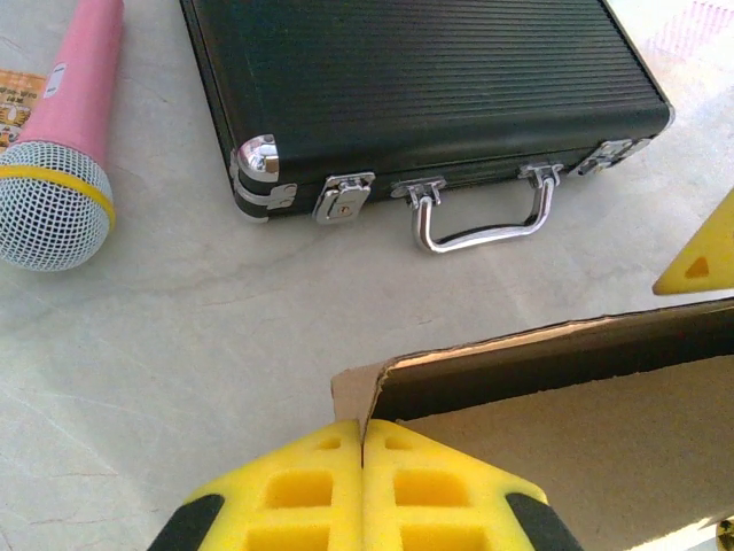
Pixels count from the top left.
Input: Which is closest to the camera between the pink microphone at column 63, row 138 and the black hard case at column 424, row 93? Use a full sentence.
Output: Of the pink microphone at column 63, row 138 and the black hard case at column 424, row 93, the camera is closer to the pink microphone.
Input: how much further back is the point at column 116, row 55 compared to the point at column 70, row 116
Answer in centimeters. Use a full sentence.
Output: Compared with the point at column 70, row 116, the point at column 116, row 55 is farther from the lens by 4.6 cm.
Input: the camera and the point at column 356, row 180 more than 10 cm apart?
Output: Yes
